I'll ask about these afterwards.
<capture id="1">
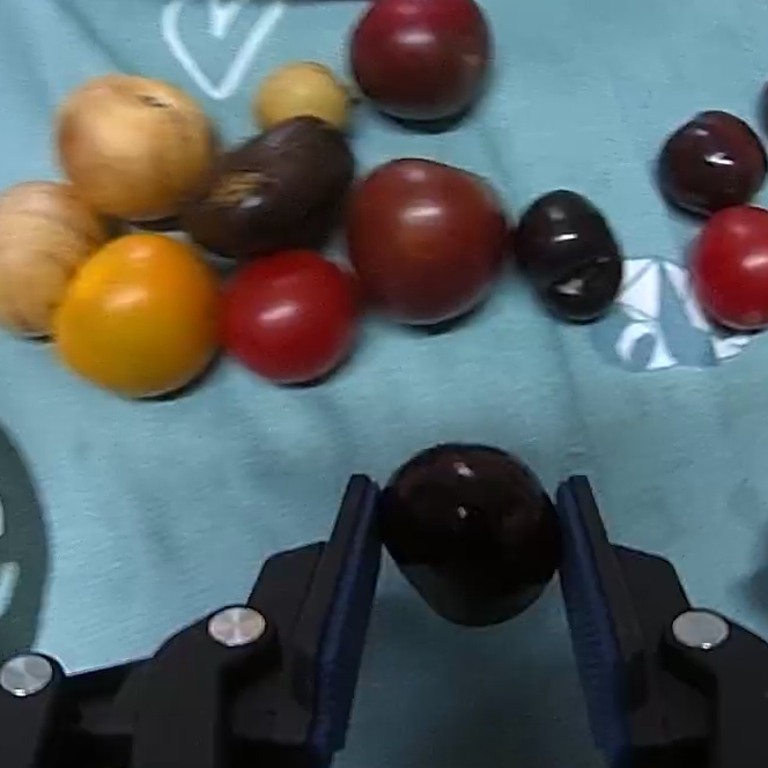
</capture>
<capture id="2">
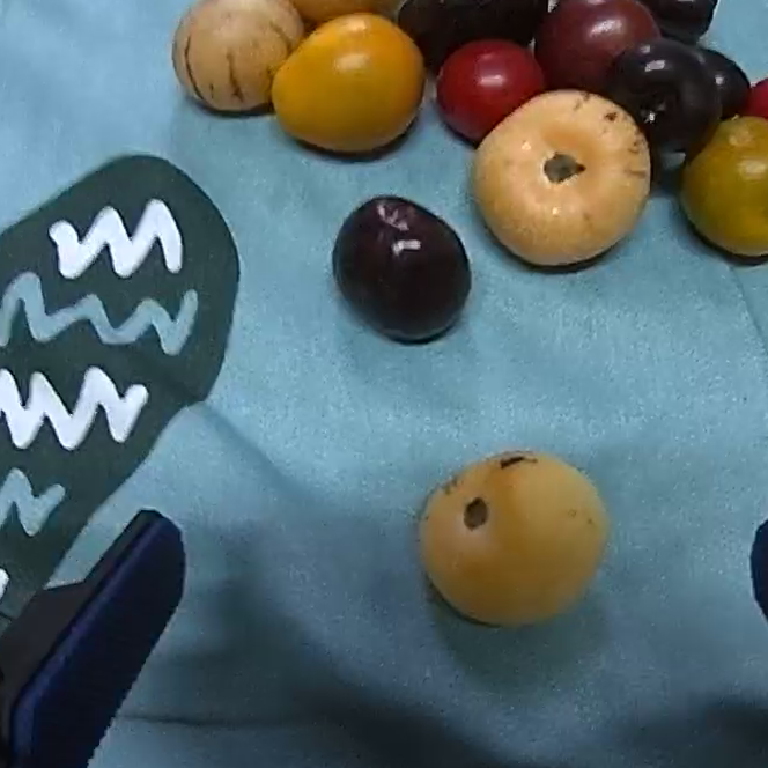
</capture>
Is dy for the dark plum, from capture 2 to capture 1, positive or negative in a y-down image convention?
positive

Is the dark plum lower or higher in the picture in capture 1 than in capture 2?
lower

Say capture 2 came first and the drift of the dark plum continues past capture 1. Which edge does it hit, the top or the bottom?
the bottom

